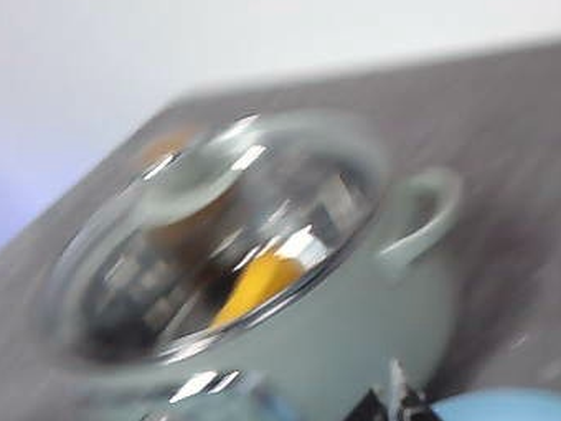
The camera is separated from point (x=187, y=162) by 44.1 centimeters.
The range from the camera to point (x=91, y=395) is 41.4 centimeters.
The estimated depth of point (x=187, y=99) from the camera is 113.2 centimeters.
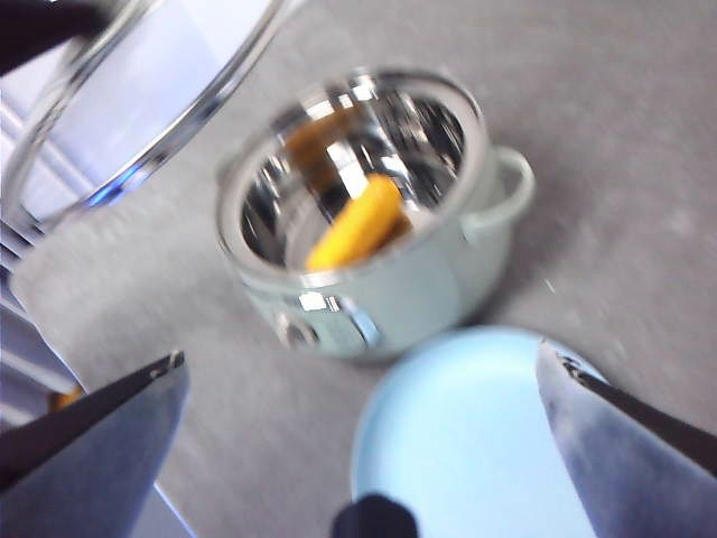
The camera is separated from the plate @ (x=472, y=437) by 37.9 centimeters.
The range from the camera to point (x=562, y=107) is 56.2 centimeters.
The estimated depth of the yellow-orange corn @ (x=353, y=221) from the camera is 44.2 centimeters.
